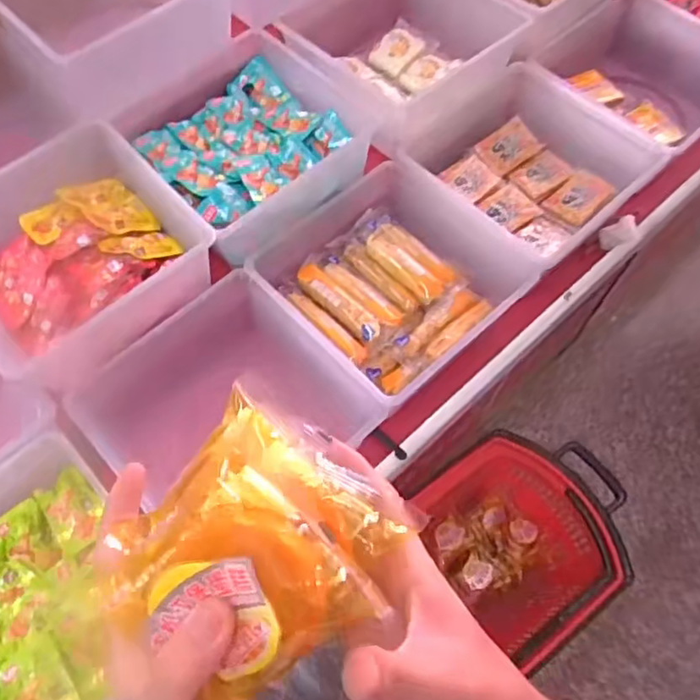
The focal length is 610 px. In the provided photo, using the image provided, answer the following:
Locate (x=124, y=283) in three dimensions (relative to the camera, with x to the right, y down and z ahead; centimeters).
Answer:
(-30.1, -8.8, 80.1)

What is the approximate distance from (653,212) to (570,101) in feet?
0.74

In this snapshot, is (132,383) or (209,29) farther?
(209,29)

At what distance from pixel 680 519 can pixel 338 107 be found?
51.55 inches

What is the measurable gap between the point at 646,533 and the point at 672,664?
287 mm

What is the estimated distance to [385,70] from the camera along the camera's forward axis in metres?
1.05

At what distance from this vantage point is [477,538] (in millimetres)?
1360

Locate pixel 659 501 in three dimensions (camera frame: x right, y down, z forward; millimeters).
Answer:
(774, 379, 1558)

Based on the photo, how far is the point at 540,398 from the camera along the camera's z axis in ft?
5.35

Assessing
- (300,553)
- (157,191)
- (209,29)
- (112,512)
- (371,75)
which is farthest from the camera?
(371,75)

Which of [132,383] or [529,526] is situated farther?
[529,526]

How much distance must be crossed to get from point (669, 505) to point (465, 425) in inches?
25.20

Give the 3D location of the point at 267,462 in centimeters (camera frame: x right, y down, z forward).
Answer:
(-3.8, 5.2, 27.8)

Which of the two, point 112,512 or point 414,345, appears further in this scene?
point 414,345

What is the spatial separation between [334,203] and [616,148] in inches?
17.91

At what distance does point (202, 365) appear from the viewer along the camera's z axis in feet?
2.79

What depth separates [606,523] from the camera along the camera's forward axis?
1.20 metres

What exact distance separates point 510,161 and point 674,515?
1054mm

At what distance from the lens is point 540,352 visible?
167.1cm

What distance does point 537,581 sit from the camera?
1329mm

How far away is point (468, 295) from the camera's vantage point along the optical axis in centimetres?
91.3

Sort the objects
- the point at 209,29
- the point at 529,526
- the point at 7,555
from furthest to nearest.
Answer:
the point at 529,526 > the point at 209,29 > the point at 7,555

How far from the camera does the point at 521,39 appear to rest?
94.5cm
